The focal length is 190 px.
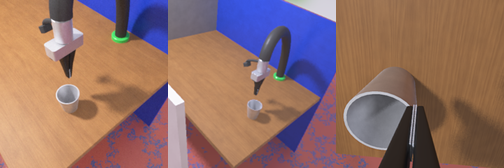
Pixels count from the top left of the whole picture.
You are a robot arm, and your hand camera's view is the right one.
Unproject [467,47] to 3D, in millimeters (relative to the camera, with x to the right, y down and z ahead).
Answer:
(63, -49, 247)

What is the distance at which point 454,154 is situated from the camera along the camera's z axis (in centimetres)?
34.7

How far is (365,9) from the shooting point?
234 mm

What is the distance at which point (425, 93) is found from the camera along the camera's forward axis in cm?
28.7

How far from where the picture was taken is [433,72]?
269 millimetres

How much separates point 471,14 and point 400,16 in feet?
0.29

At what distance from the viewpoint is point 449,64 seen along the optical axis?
261 millimetres

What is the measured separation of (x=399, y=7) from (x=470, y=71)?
127mm

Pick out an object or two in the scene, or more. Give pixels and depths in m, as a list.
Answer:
- cup (380, 109): 0.266 m

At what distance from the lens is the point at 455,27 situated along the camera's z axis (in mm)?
236

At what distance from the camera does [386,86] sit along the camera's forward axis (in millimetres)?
199

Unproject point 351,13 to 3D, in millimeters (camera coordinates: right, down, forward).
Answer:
(-86, -89, 238)

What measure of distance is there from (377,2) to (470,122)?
225mm

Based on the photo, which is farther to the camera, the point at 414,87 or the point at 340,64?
the point at 340,64

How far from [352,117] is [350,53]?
96 millimetres

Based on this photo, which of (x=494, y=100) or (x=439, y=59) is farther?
(x=494, y=100)

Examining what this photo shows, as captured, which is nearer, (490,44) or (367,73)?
(490,44)

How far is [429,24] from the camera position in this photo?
9.33 inches
